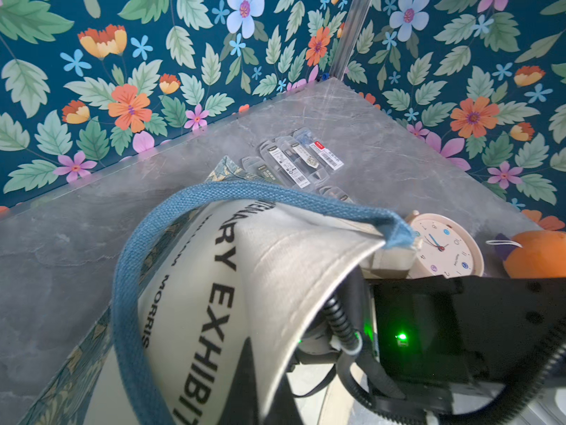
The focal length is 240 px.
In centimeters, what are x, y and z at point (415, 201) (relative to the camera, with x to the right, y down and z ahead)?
(27.2, -2.1, 51.6)

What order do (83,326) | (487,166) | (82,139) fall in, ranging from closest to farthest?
(83,326) < (82,139) < (487,166)

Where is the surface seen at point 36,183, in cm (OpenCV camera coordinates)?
(-41.5, -4.6, 36.6)

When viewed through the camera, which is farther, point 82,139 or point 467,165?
point 467,165

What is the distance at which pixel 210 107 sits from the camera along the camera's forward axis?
51.6 cm

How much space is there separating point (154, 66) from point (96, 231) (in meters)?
0.274

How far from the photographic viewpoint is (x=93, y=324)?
0.965ft

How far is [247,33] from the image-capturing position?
1.546 ft

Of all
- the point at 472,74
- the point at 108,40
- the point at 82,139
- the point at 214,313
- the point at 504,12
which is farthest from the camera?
the point at 472,74

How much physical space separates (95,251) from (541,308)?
470mm

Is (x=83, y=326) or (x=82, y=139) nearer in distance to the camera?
(x=83, y=326)

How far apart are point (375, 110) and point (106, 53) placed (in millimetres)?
611

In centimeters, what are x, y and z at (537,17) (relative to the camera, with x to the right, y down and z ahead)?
(44.1, -31.8, 45.3)

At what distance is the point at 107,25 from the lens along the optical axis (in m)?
0.314

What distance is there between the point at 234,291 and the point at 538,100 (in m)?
0.680

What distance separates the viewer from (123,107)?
393mm

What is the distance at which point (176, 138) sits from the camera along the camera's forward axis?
501 mm

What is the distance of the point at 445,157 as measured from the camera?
64.9 centimetres

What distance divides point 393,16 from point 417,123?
24.7 cm

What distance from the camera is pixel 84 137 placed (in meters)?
0.378

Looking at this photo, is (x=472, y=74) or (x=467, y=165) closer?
(x=472, y=74)

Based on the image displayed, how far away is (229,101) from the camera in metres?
0.542

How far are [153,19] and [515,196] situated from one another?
801mm
